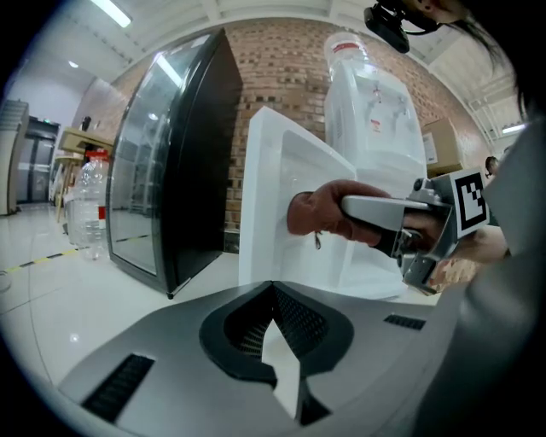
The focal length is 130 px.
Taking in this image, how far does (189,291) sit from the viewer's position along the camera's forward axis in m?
0.324

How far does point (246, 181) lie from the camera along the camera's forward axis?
0.137 meters

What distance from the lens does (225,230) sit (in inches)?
26.69

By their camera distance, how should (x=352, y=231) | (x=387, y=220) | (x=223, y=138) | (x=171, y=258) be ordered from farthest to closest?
(x=223, y=138) > (x=171, y=258) > (x=352, y=231) > (x=387, y=220)

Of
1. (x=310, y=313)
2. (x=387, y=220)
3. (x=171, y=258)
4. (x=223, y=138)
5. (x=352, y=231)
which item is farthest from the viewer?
(x=223, y=138)

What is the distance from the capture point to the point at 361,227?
0.468ft

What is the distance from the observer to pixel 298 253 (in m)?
0.235

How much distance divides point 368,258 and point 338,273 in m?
0.309

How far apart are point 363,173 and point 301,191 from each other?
0.222m

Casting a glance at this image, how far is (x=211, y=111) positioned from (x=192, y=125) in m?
0.145

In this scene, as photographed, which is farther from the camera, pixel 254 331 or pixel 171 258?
pixel 171 258

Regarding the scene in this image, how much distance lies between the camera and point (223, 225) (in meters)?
0.654

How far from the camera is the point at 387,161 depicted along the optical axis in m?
0.260

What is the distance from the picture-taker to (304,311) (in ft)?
0.220

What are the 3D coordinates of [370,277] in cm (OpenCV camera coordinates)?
(36.7, 22.6, 39.0)

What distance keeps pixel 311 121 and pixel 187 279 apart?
3.117ft

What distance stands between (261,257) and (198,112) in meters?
0.475

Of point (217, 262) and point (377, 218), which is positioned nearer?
point (377, 218)

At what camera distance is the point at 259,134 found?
0.390 feet

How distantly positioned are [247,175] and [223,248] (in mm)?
626

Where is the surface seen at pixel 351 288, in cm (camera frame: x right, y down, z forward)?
(25.4, 22.7, 34.7)

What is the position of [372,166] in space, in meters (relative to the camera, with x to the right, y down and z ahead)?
(0.258, -0.132, 0.272)

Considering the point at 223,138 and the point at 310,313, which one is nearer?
the point at 310,313
